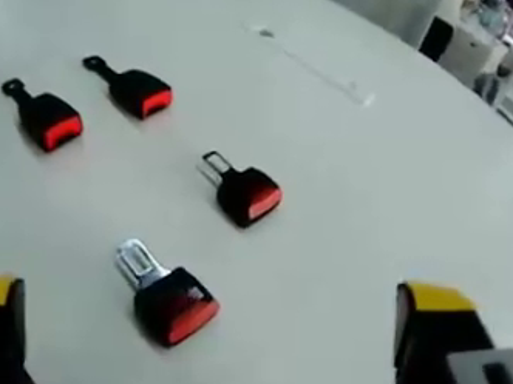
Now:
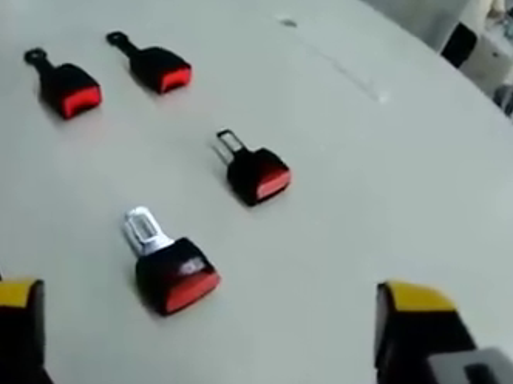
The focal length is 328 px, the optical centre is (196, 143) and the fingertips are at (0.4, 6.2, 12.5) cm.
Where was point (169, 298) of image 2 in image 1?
[171, 330]
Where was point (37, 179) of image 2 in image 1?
[24, 215]
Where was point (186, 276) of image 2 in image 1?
[185, 307]
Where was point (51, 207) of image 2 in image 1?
[41, 244]
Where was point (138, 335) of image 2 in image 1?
[142, 367]
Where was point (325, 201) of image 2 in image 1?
[317, 214]
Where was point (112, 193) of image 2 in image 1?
[102, 225]
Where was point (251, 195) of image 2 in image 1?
[242, 216]
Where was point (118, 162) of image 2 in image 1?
[105, 193]
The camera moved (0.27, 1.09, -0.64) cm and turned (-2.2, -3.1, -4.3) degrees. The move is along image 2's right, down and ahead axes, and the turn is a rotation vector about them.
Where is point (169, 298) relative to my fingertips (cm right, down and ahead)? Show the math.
In image 1: (171, 330)
Lens distortion: too large to triangulate
Depth by eye ≈ 20.9 cm
Right of the camera ≈ -1.9 cm
Down from the camera ≈ 10.8 cm
From the fingertips = (right, down, depth) - fingertips = (-1.9, 10.8, 20.9) - (0.4, 6.2, 12.5) = (-2.3, 4.6, 8.4) cm
Between the fingers? no
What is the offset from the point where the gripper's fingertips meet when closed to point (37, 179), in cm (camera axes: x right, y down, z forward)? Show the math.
In image 1: (24, 215)
Lens distortion: too large to triangulate
Depth by eye ≈ 27.4 cm
Right of the camera ≈ -14.5 cm
Down from the camera ≈ 3.3 cm
From the fingertips = (right, down, depth) - fingertips = (-14.5, 3.3, 27.4) - (0.4, 6.2, 12.5) = (-14.9, -2.9, 14.9) cm
Between the fingers? no
